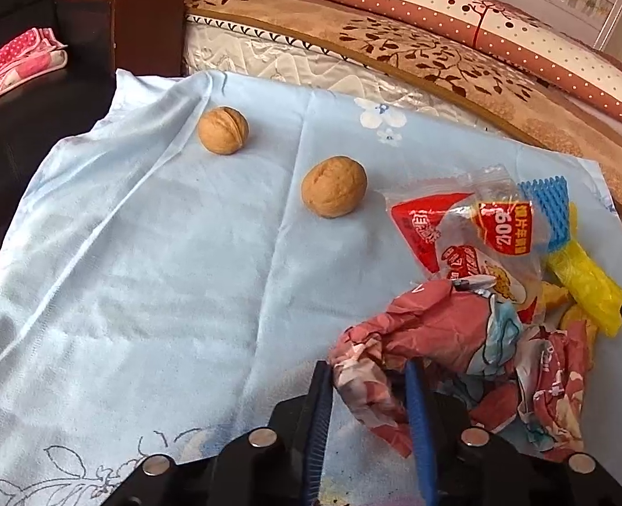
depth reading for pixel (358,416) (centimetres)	11.4
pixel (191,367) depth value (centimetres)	13.9
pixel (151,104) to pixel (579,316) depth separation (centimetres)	6.9
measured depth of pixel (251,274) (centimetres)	17.7
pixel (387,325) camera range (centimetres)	12.5
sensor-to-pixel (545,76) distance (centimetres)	55.1
